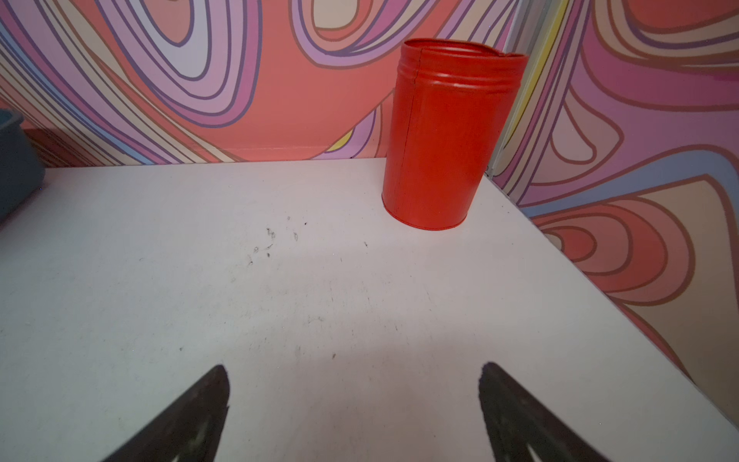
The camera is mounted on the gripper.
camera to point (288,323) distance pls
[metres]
0.203 m
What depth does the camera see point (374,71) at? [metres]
0.386 m
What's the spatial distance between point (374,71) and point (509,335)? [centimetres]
36.1 cm
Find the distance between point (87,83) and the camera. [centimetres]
33.3 cm
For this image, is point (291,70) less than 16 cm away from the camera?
No
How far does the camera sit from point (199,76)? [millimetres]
352 mm
